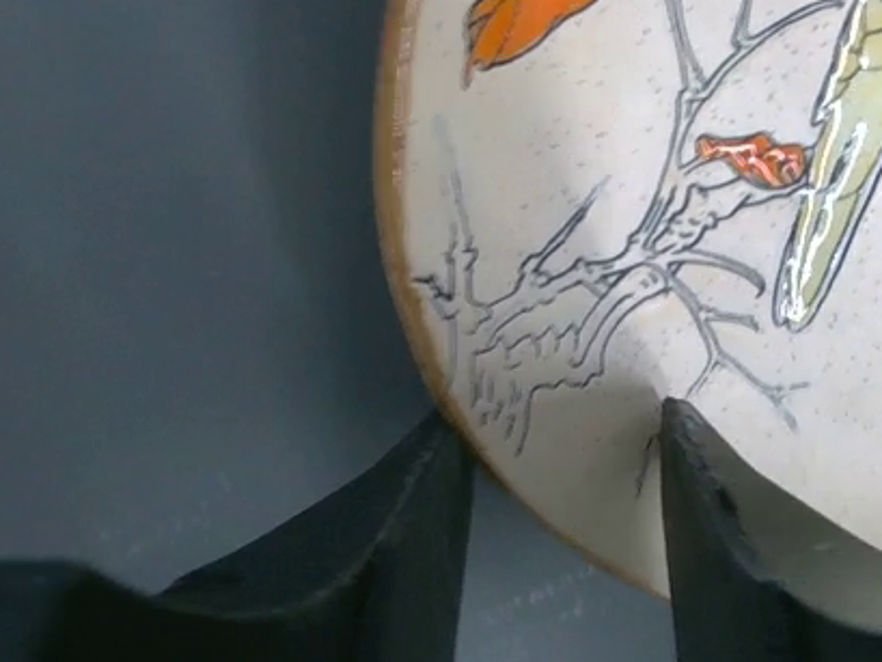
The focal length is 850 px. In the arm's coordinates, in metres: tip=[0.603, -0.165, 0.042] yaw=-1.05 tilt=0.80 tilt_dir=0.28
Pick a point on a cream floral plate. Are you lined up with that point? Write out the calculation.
Cream floral plate: at (814, 119)
Spot straight below the gripper: (564, 422)
Offset right in the image ~ 0.046 m
Offset up in the image ~ 0.054 m
Image right, in the arm's axes = (cos(yaw), sin(yaw)) = (cos(-1.05), sin(-1.05)) = (0.498, -0.867)
Image up, in the arm's axes = (-sin(yaw), cos(yaw)) = (0.867, 0.498)
Move = offset right * image right + offset up * image up = 0.046 * (0.498, -0.867) + 0.054 * (0.867, 0.498) = (0.070, -0.013) m
Target = tip + move = (0.603, -0.165) + (0.070, -0.013) = (0.673, -0.178) m
Length of the move = sqrt(0.070**2 + (-0.013)**2) = 0.071 m
Lined up (within 0.02 m)? 0.071 >= 0.02, so no
